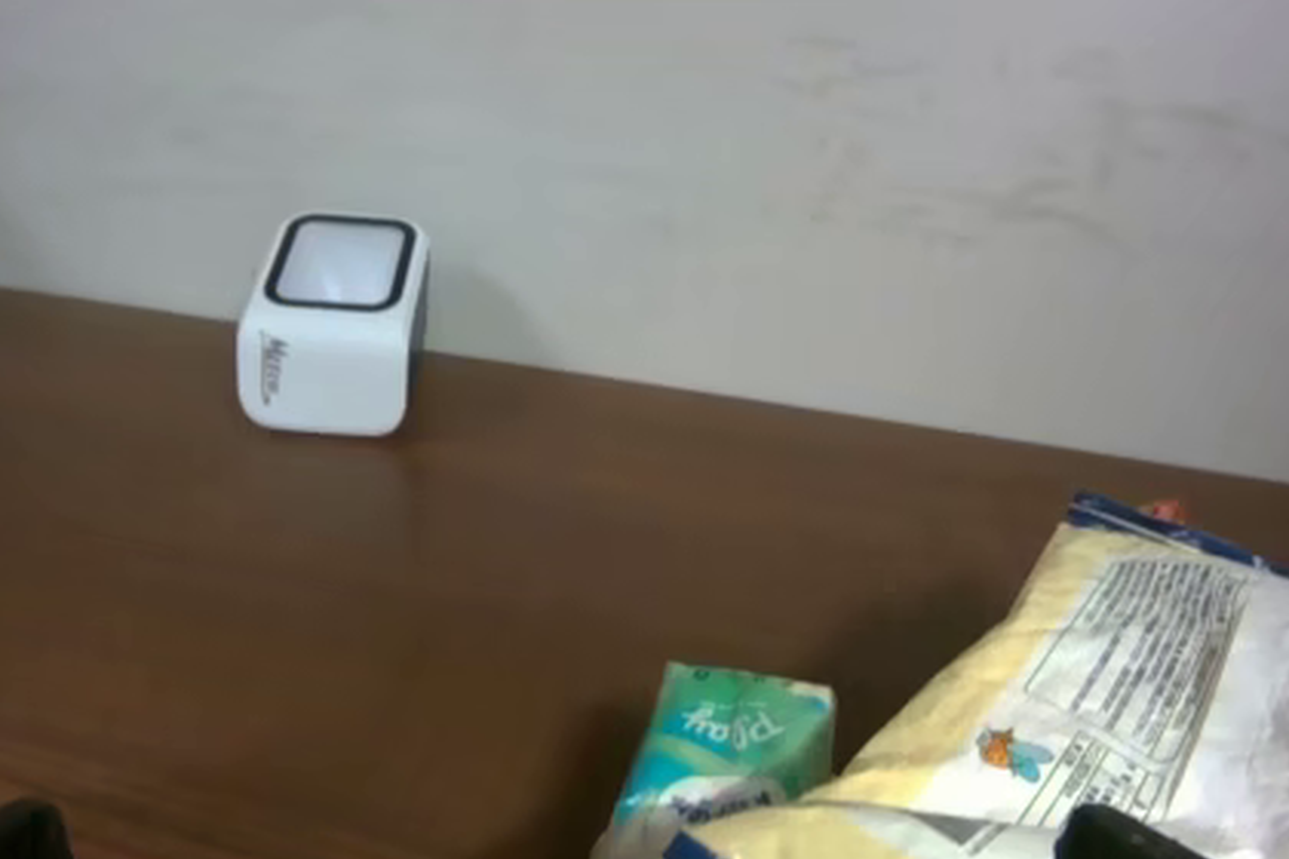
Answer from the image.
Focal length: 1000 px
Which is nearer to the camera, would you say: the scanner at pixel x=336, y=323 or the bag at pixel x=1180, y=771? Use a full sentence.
In this photo, of the scanner at pixel x=336, y=323 and the bag at pixel x=1180, y=771, the one closer to the camera is the bag.
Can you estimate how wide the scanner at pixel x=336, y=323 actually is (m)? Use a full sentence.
A gripper closing on the scanner at pixel x=336, y=323 needs an opening of about 0.094 m.
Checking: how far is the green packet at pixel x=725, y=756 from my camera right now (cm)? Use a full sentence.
The green packet at pixel x=725, y=756 sits 26.9 cm from the camera.
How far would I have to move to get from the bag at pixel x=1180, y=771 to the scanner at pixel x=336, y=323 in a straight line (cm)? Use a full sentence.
The actual distance between the bag at pixel x=1180, y=771 and the scanner at pixel x=336, y=323 is close to 41.8 cm.
